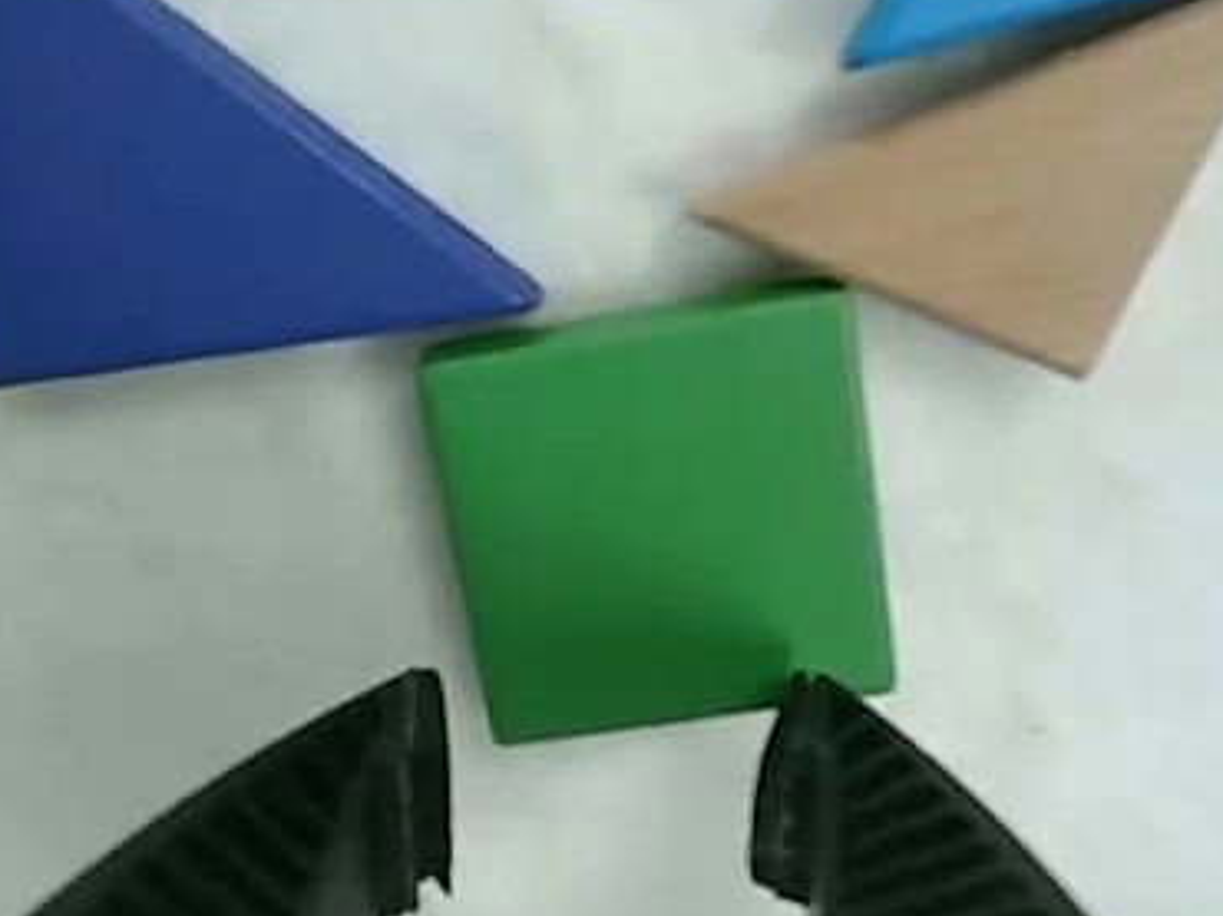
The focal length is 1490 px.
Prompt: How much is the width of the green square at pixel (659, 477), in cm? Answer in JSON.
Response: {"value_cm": 3.4}

